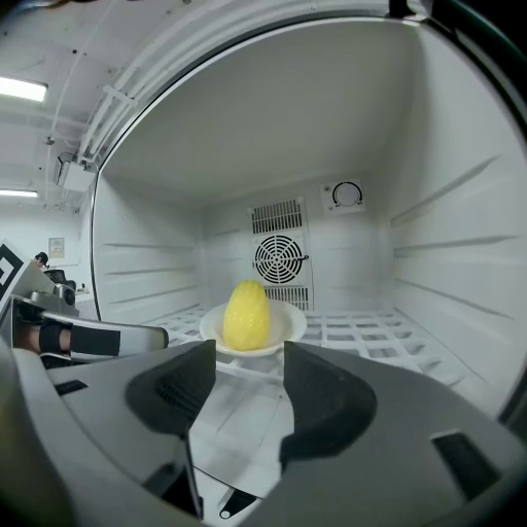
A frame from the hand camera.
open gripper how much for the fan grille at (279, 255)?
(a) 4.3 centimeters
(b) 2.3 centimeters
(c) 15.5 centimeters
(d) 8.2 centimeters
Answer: d
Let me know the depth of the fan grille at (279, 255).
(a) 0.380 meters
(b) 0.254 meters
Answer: b
